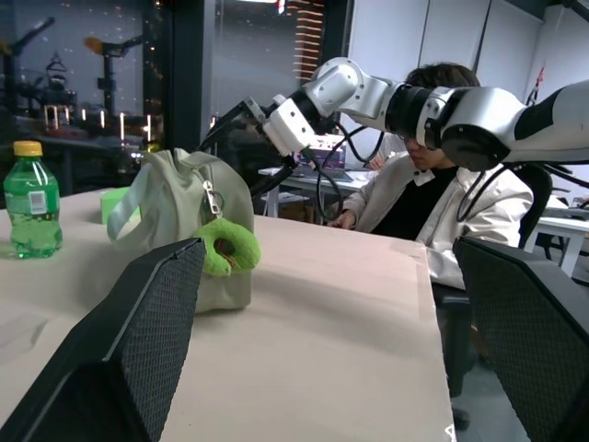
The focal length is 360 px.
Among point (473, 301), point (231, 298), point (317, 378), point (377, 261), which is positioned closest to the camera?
point (473, 301)

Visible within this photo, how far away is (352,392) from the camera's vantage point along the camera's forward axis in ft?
0.984

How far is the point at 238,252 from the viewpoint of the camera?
1.210ft

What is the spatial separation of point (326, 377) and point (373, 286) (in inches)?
8.08

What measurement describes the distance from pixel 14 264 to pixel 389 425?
49.0cm

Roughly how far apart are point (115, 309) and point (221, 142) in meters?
0.383

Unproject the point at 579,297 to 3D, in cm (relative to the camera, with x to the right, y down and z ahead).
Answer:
(5.3, 1.4, 6.6)

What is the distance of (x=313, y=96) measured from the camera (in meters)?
0.411

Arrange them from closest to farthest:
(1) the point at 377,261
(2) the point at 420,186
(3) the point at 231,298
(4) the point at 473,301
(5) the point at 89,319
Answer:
1. (5) the point at 89,319
2. (4) the point at 473,301
3. (3) the point at 231,298
4. (1) the point at 377,261
5. (2) the point at 420,186

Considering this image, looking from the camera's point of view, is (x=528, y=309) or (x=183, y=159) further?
(x=183, y=159)

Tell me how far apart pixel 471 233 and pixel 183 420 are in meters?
0.830

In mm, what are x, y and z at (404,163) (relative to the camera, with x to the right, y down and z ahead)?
(307, -166, 1012)

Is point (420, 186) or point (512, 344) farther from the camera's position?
point (420, 186)

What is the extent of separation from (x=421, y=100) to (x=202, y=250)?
36.0 centimetres

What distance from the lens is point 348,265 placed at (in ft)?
1.861

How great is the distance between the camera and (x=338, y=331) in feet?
1.263

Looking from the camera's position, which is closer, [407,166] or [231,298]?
[231,298]

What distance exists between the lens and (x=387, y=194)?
1.033 metres

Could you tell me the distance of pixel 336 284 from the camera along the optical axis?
49.6 centimetres

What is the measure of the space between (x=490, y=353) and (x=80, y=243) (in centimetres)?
59.7

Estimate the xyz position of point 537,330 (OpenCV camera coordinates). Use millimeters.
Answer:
(46, 20, 67)

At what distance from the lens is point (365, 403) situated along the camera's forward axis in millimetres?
289

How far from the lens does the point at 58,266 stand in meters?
0.469
